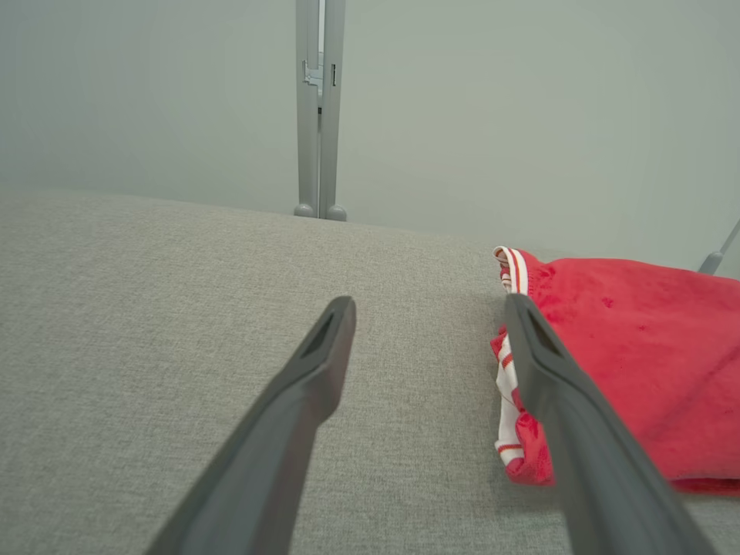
How far is the garment at (664, 370) from me, looking through this camera?
Answer:
19.6 cm
How far is the spot at pixel (587, 143) from me, looking through this camera?
Answer:
66.2 cm
How far is the spot at pixel (120, 222) from me, looking through this camera?
Answer:
38.2 cm
How far is the spot at pixel (153, 283) from me, looking through this camera?
Answer:
30.6 cm
How far is the spot at pixel (629, 239) from me, looking through this camera?
Answer:
80.3 cm
How far is the spot at pixel (433, 533) from me, looking through this camera?
Answer:
18.0 cm
